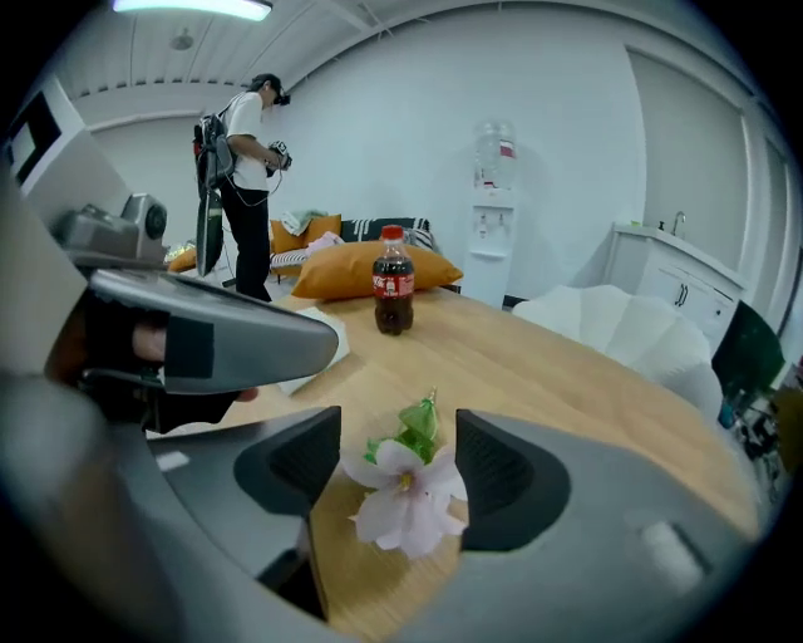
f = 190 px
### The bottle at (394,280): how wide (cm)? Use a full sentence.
The width of the bottle at (394,280) is 5.4 cm.

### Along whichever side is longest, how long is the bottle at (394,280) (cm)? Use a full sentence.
From one end to the other, the bottle at (394,280) is roughly 15.5 cm.

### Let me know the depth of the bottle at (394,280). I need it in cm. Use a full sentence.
In this image, the depth of the bottle at (394,280) is roughly 24.4 cm.

